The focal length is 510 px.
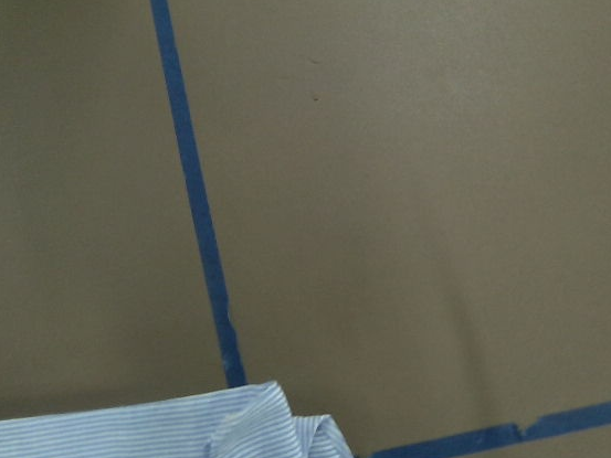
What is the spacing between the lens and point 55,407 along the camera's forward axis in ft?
0.856

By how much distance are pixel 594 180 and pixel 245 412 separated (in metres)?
0.201

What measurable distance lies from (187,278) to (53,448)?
0.103 meters

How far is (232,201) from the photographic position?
0.889 ft

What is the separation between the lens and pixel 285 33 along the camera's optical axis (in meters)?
0.284

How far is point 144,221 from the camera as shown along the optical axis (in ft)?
0.901

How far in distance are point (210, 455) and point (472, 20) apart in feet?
0.839

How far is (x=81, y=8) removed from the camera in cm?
30.0

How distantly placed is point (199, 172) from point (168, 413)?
0.123 metres

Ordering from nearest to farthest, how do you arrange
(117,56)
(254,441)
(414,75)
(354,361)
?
1. (254,441)
2. (354,361)
3. (414,75)
4. (117,56)

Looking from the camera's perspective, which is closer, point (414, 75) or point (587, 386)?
point (587, 386)

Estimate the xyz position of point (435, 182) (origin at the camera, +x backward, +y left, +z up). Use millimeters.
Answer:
(-259, -66, 24)

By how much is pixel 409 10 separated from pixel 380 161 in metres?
0.086

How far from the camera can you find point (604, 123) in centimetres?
25.4

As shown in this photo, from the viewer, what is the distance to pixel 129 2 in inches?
11.64

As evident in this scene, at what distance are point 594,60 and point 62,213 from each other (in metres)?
0.292

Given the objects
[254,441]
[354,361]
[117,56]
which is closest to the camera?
[254,441]

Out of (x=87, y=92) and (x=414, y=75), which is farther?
(x=87, y=92)

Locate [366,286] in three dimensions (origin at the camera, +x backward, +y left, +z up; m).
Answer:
(-0.254, -0.030, -0.029)

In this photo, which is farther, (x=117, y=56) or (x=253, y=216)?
(x=117, y=56)

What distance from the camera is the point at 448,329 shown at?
0.806 ft

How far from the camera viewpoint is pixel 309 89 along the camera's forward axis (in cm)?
27.7

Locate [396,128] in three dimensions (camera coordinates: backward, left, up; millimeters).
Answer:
(-267, -47, 52)
